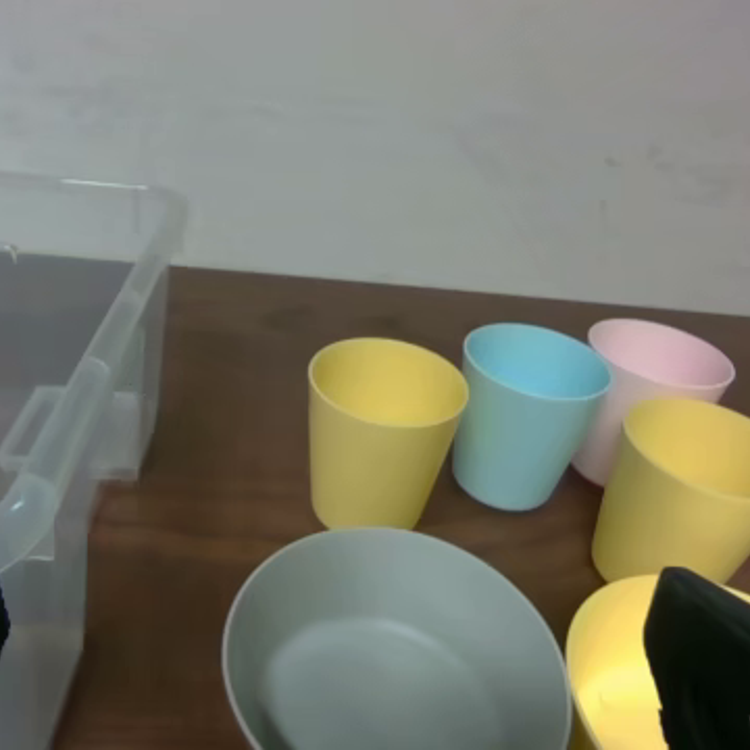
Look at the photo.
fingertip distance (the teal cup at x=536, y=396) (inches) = 10
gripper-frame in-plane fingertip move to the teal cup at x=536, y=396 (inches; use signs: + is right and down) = 4, 3
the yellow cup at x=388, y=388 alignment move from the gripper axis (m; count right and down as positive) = 0.04, 0.08
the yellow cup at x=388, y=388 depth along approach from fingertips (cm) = 24
